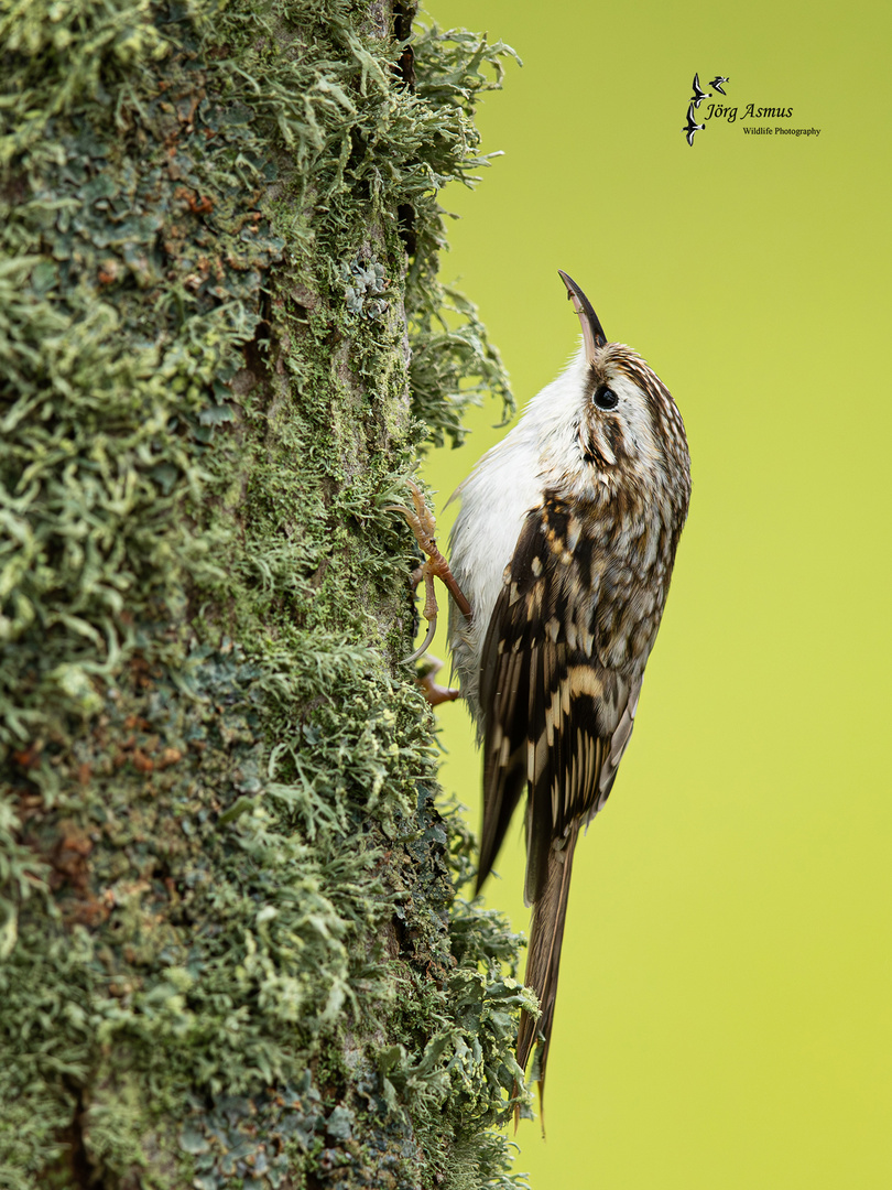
### Tell me how wide the treecreeper bird is. Report lengths in meters. Return JSON.
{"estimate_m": 0.035}

### Looking at this photo, what's the depth of the treecreeper bird? Report lengths in meters. Return JSON.
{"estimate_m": 0.213}

